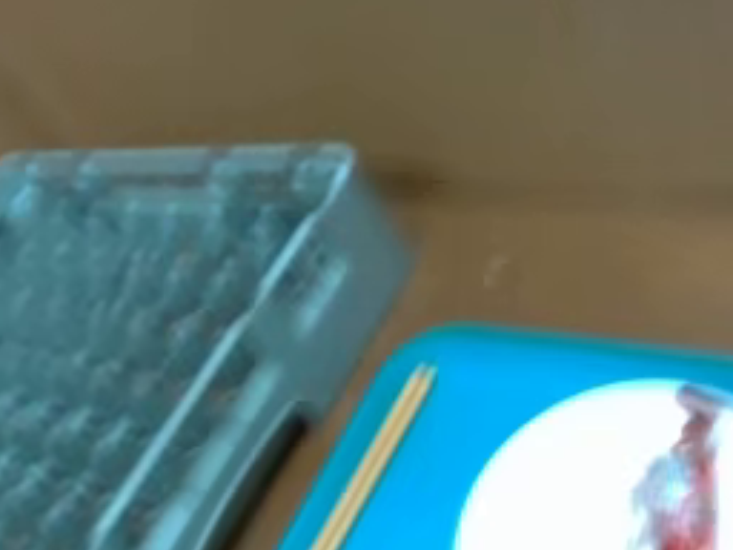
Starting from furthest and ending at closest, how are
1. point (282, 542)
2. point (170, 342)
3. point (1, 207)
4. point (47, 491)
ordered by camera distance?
point (1, 207) > point (170, 342) > point (47, 491) > point (282, 542)

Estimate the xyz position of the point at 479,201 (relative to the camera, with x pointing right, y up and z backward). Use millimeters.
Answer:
(90, 57, -755)

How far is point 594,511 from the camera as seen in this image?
502 millimetres

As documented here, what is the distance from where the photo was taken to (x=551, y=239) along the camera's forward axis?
0.688 m

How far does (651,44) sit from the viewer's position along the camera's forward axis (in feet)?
1.896

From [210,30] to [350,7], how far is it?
15.2 cm

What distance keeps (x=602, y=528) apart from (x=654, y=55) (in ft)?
0.939

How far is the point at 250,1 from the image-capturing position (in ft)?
2.376

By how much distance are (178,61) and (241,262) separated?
19.9 cm

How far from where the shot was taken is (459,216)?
75.1 centimetres

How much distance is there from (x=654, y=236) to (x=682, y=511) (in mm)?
224

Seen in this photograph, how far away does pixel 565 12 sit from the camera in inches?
23.23

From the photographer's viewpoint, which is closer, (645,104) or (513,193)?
(645,104)

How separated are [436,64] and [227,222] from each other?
23.0 cm

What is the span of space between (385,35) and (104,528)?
38.9 cm

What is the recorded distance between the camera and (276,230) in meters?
0.760

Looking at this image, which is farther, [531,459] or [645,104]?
[645,104]

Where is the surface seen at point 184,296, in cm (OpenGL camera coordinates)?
(-15.2, -1.9, -77.2)

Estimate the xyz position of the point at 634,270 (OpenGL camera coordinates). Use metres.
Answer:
(0.179, 0.002, -0.631)

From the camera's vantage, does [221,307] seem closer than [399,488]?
No

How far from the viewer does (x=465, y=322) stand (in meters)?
0.636

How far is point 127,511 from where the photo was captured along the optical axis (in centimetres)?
52.8

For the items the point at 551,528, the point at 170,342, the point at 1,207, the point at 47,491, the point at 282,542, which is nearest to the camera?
the point at 551,528
